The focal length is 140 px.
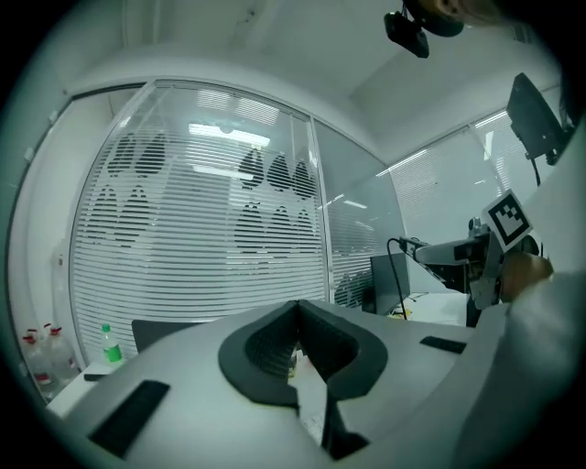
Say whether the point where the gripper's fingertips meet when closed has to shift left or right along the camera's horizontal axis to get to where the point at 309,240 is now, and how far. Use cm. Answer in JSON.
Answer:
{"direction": "right", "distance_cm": 8.1}

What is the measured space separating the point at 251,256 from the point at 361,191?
0.950 metres

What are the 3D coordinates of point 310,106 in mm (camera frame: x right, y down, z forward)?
(150, -1101, 933)

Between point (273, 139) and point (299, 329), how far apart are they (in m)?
0.921

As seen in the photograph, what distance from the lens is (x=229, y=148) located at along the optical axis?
0.603 m

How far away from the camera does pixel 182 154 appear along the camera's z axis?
48.5cm

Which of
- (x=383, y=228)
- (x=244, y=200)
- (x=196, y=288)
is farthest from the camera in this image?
(x=383, y=228)

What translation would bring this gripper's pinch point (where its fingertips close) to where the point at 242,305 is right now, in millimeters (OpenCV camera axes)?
(-215, 235, 392)

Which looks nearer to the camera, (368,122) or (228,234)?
(228,234)

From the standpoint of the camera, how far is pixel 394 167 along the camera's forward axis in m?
1.353

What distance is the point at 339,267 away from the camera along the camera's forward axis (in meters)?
0.769

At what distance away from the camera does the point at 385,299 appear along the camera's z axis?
0.676m

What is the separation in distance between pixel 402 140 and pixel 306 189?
58.03 inches

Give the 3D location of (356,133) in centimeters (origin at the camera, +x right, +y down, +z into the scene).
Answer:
(67.5, -108.1, 120.4)

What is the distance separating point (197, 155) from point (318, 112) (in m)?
1.060

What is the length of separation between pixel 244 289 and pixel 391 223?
4.490 feet

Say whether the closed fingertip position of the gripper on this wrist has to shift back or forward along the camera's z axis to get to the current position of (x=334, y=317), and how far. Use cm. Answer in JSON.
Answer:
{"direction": "back", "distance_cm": 3.4}

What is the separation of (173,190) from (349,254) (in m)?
0.980

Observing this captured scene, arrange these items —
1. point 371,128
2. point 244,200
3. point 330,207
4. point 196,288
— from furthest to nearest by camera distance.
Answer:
1. point 371,128
2. point 330,207
3. point 244,200
4. point 196,288

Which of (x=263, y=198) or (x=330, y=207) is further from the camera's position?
(x=330, y=207)

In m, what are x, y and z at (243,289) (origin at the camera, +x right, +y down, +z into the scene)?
(-0.205, 0.227, 0.522)

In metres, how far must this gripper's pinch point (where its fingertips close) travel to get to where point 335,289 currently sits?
0.709

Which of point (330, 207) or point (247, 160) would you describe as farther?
point (330, 207)

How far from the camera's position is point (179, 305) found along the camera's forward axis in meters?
0.390

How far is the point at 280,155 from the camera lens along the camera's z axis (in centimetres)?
74.5

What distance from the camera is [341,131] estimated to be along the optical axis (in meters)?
1.038

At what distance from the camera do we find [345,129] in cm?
110.6
